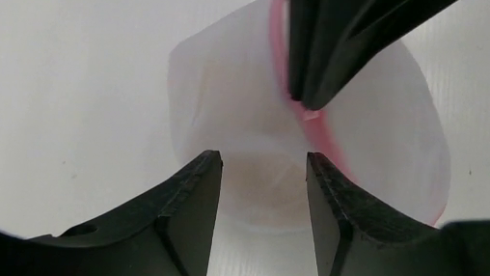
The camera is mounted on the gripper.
[INFO] axial distance tip to the bag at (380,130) (m): 0.101
[INFO] TCP lateral offset to the bag (m; count right as positive): 0.090
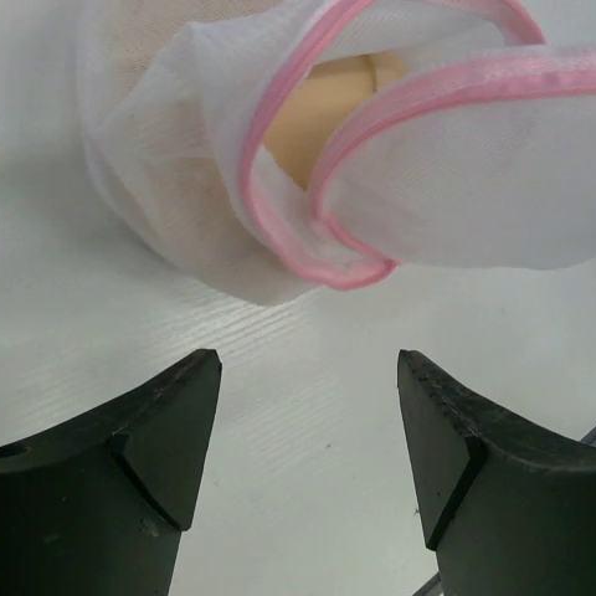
[INFO] axial distance tip to the laundry bag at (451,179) (m): 0.053
[INFO] TCP lateral offset to the laundry bag (m; use signs: + is right): 0.048
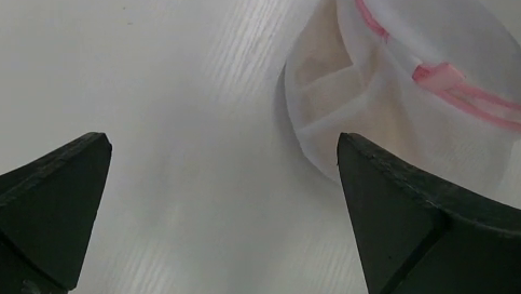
[INFO] axial distance tip to the bag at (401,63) (m): 0.087
[INFO] TCP lateral offset to the bag (m; count right as positive): 0.102
